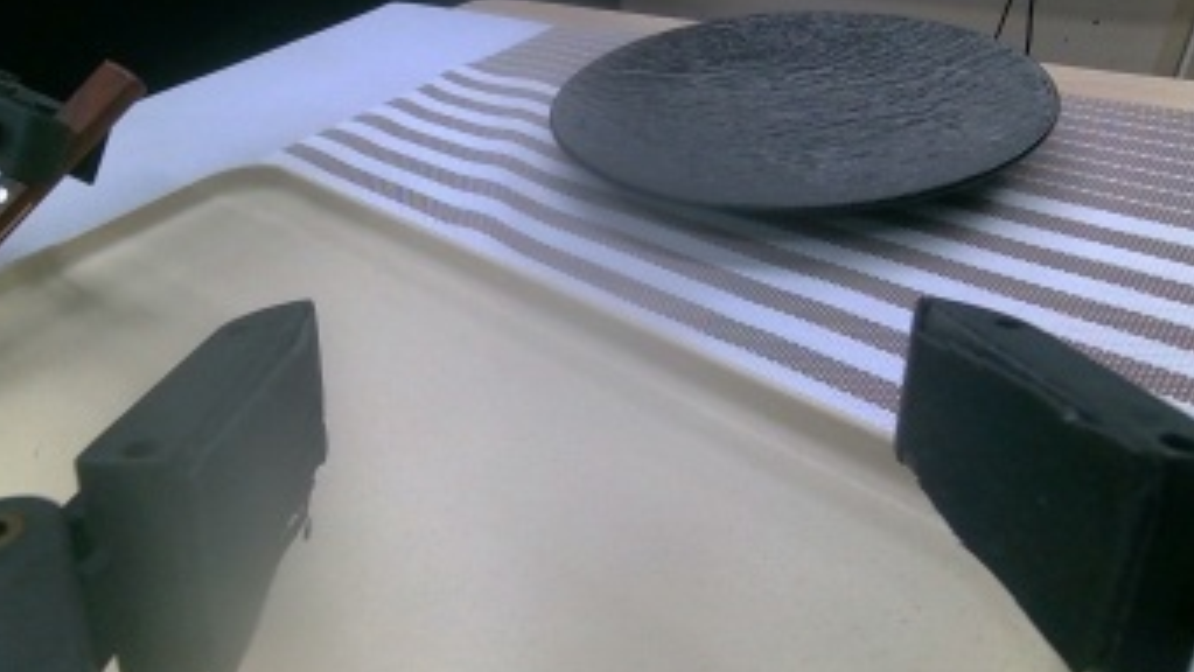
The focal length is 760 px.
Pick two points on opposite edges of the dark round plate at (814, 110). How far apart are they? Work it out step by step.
Physical size: about 19.7 cm
Opposite edges: (555, 126), (1055, 97)
Size in pixels = sqrt((1055 - 555)^2 + (126 - 97)^2) = 501 px
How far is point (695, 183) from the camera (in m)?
0.291
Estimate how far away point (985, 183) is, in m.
0.291
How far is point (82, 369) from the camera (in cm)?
27.2
